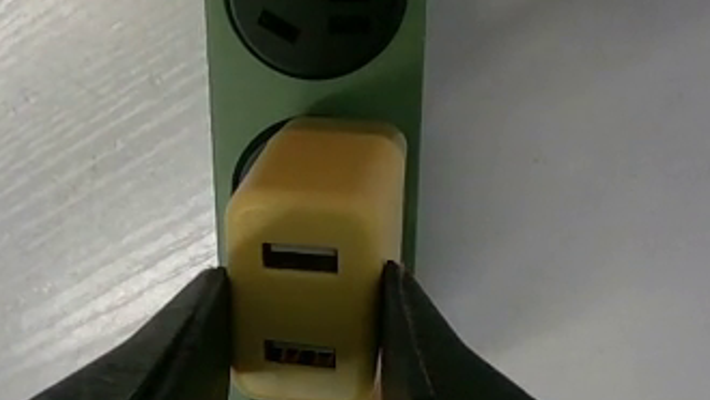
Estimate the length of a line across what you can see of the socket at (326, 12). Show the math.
Real span ≈ 3.5 cm
Endpoints: (229, 12), (403, 12)
Apparent span = 403 - 229 = 174 px
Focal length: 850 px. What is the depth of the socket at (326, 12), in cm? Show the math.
Depth = focal length · real span / apparent span = 850 · 3.5 / 174 = 17.1 cm
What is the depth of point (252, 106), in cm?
17.9
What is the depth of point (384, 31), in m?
0.172
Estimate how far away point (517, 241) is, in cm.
21.8
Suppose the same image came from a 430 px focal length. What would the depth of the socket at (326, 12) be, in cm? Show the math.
Depth = focal length · real span / apparent span = 430 · 3.5 / 174 = 8.6 cm
